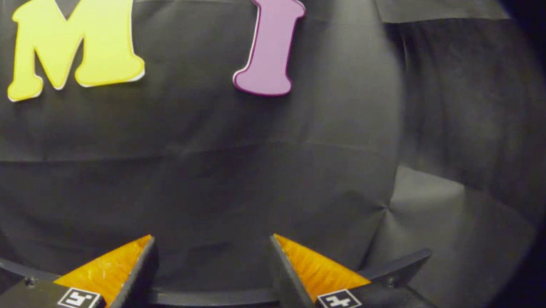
How long would a straight line from the square black-and-white marker at (79, 300) to the spot at pixel (275, 97) be?
(1) 80.0 centimetres (2) 49.8 centimetres
(2) 49.8 centimetres
Distance, the spot at pixel (244, 187) to the spot at pixel (44, 111)?
(1) 30.9 centimetres (2) 51.4 centimetres (3) 85.4 centimetres
(2) 51.4 centimetres
Camera distance of the square black-and-white marker at (79, 300)?
(1) 2.2 centimetres (2) 4.4 centimetres
(2) 4.4 centimetres
Let me know the depth of the spot at pixel (344, 236).
(1) 18.6 centimetres (2) 99.0 centimetres (3) 56.7 centimetres (4) 32.5 centimetres
(3) 56.7 centimetres
Say which is nearer to the lens: the spot at pixel (44, 111) or the spot at pixel (66, 263).
(1) the spot at pixel (44, 111) (2) the spot at pixel (66, 263)
(1) the spot at pixel (44, 111)
How far does the camera sit from the spot at pixel (275, 97)?
(1) 178.9 centimetres (2) 341.5 centimetres (3) 49.1 centimetres (4) 93.7 centimetres
(3) 49.1 centimetres
The spot at pixel (265, 33) and the spot at pixel (344, 236): distance?
(1) 30.2 centimetres (2) 15.4 centimetres (3) 116.6 centimetres (4) 59.4 centimetres
(4) 59.4 centimetres
